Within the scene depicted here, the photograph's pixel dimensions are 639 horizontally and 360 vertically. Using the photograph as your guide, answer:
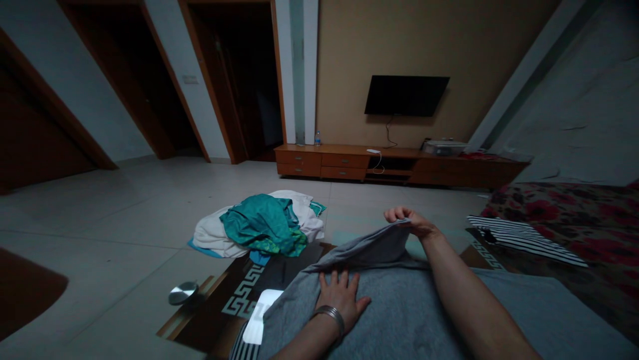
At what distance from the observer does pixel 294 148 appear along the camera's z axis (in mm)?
2073

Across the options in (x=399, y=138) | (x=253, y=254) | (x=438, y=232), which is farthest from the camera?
(x=399, y=138)

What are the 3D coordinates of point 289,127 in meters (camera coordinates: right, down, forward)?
(-0.394, -0.950, 1.918)

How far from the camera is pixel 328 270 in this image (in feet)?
1.332

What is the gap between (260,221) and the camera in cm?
49.8

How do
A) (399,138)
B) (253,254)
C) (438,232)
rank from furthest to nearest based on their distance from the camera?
(399,138)
(253,254)
(438,232)

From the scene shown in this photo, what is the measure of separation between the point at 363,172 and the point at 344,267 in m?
1.488

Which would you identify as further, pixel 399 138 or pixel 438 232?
pixel 399 138

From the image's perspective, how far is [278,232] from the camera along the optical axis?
18.99 inches

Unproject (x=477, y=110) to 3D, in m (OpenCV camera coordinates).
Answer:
(1.602, -1.023, 1.600)

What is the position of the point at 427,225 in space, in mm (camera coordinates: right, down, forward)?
(249, 124, 366)

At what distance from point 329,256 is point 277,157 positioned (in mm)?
1620

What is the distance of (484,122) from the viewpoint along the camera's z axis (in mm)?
1651

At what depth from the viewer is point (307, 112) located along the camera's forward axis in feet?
5.804

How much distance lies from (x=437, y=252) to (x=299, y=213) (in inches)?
15.93

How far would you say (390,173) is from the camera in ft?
5.701

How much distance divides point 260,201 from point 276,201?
57 millimetres

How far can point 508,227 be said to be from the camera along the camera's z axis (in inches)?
23.81

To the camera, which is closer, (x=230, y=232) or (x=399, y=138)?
(x=230, y=232)

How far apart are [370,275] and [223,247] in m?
0.424

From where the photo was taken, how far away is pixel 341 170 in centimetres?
176.1

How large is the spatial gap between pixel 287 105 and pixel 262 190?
129.4cm
